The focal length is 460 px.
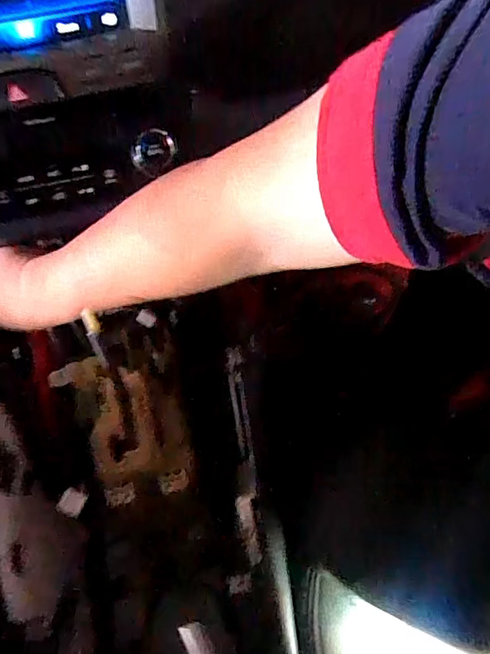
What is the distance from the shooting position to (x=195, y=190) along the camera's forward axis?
0.297 m

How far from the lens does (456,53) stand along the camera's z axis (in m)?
0.216

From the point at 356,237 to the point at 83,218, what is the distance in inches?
10.05

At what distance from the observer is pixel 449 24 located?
0.223 metres

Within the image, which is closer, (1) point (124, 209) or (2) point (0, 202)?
(1) point (124, 209)

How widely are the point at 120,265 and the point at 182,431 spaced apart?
0.237 metres

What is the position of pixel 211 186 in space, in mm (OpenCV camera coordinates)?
(-22, -83, 291)

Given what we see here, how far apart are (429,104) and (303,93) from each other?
0.661 ft

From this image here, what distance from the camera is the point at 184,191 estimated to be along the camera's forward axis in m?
0.303

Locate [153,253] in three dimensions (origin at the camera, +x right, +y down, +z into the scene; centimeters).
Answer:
(-6.5, -4.8, 32.0)

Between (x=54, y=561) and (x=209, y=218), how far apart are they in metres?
0.466

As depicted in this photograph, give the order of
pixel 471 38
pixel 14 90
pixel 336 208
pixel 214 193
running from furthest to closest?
pixel 14 90 > pixel 214 193 > pixel 336 208 > pixel 471 38

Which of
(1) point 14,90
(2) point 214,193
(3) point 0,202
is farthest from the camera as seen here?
(3) point 0,202

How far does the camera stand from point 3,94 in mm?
321

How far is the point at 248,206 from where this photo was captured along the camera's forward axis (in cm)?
29.6

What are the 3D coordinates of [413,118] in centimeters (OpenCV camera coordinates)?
(7.5, -9.2, 23.1)

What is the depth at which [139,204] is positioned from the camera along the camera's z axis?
1.085ft

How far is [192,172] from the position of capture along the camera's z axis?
30.7 centimetres

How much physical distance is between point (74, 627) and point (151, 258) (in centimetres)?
48.9

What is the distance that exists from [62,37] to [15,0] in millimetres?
33

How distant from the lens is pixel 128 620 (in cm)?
54.6

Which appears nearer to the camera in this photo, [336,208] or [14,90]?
[336,208]

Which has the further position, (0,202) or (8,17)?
(0,202)
